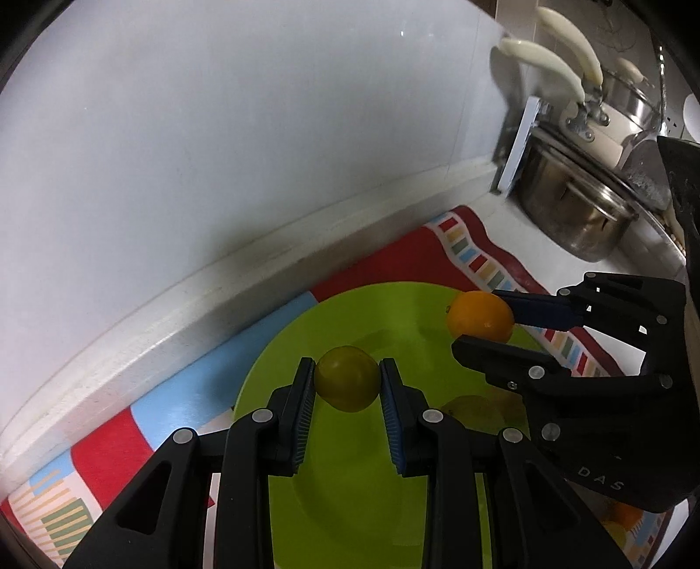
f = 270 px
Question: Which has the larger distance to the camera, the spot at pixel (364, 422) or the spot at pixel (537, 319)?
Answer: spot at pixel (364, 422)

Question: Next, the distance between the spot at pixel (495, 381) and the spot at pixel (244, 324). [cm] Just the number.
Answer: 15.3

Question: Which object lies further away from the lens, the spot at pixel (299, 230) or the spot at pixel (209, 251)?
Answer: spot at pixel (299, 230)

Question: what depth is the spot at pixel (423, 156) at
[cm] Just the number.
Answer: 21.4

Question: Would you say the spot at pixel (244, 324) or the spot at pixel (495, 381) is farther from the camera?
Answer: spot at pixel (244, 324)

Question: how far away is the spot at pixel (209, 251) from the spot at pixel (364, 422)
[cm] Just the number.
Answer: 13.5

